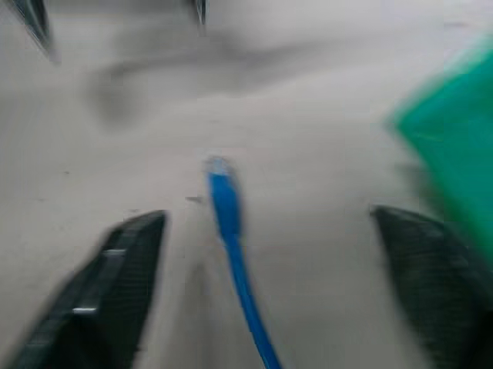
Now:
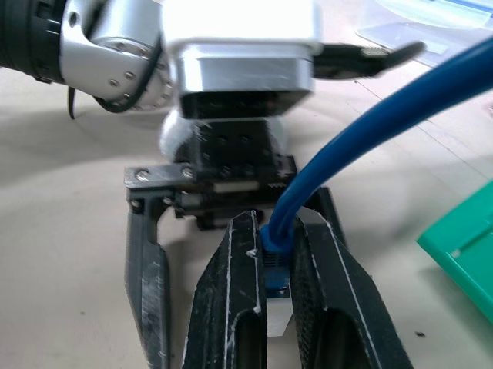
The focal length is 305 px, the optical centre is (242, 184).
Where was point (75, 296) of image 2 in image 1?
[59, 156]
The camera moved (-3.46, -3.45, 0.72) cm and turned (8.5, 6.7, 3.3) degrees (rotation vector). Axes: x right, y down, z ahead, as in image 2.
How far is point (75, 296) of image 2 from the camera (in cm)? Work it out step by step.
Match in image 1: (59, 156)
Lens distortion: small
Without the rotation = (59, 156) rotated by (-8.5, -6.7, -3.3) degrees = (6, 213)
Shift in y = 213 - 296 = -83 px
Pixels from centre = 213 - 184 = 29 px
Depth = (focal length × move down - pixels from centre × move ahead) / shift = (305 × (-3.45) - 29 × 0.72) / (-83) = (-1052.25 - 20.88) / (-83) = -1073.13 / (-83) = 12.9 cm
